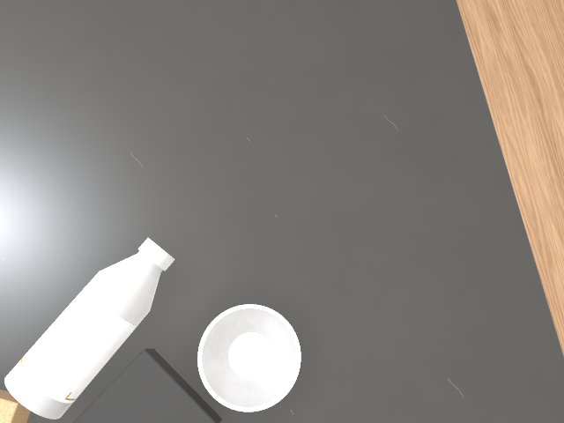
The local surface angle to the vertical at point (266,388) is 35°.
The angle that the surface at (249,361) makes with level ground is 0°.
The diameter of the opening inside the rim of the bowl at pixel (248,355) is 8 centimetres.
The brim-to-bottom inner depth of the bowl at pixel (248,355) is 3 centimetres.
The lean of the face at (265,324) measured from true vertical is 35°.
